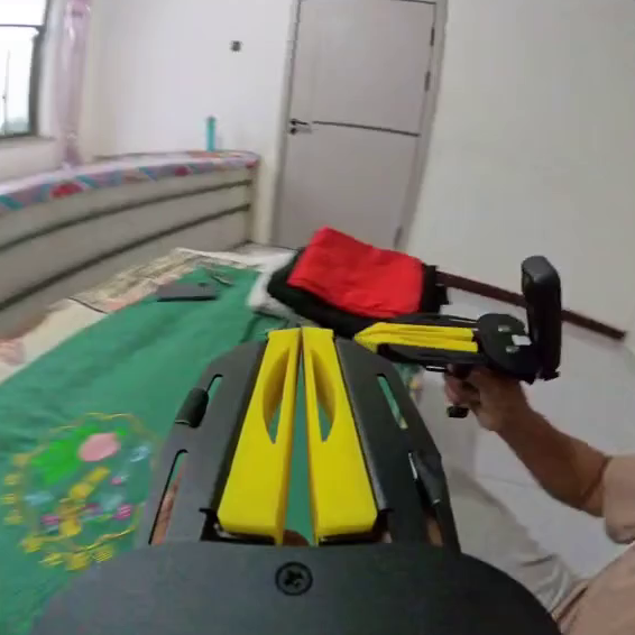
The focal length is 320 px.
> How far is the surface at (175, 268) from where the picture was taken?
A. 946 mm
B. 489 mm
A.
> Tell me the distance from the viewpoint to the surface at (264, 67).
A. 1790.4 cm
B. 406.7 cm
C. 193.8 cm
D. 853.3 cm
C.
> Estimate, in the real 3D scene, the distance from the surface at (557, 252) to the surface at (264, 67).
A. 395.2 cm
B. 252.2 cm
B.
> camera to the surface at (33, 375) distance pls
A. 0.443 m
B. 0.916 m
A.
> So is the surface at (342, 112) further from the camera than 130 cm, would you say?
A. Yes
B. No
A.
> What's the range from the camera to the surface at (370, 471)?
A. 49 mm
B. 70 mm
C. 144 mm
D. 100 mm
B.
